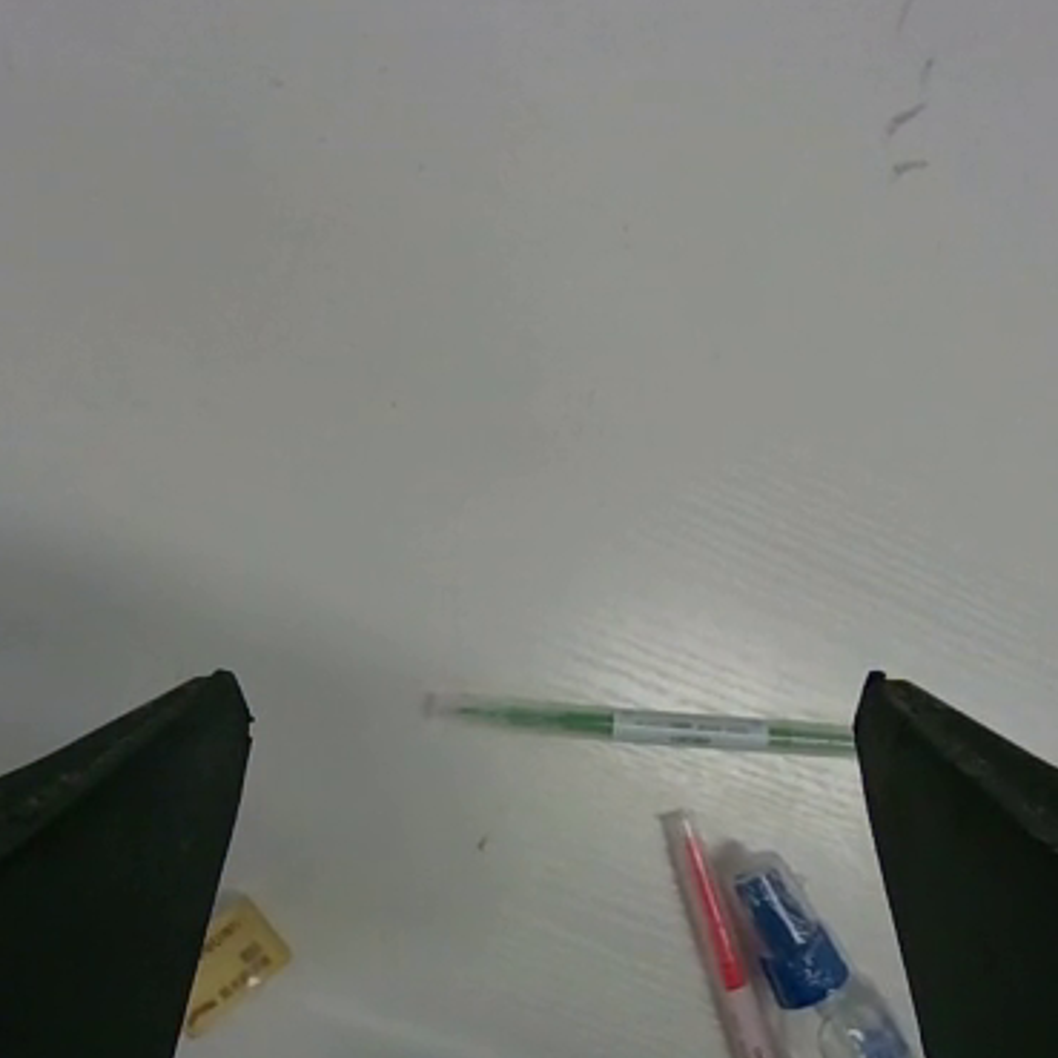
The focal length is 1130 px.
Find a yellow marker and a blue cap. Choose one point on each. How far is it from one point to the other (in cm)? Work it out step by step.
Yellow marker: at (239, 956), depth ~ 30.6 cm
Blue cap: at (801, 961), depth ~ 31.8 cm
Gap across the image ~ 15.6 cm
Depth gap = 31.8 - 30.6 = 1.2 cm
Straight-line distance = sqrt(gap across the image**2 + depth gap**2) = sqrt(15.6**2 + 1.2**2) = 15.6 cm
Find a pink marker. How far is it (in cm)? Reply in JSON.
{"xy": [744, 1022], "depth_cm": 33.1}
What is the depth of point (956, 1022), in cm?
11.2
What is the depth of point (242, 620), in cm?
32.3
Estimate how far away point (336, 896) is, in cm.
32.0
